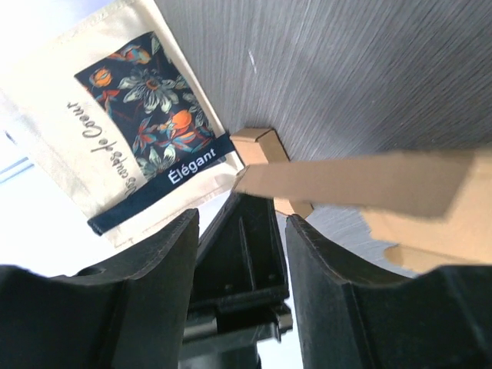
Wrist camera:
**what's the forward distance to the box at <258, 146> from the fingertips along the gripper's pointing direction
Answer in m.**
0.184 m more.

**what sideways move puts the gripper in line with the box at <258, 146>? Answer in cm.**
About 1.6 cm to the right.

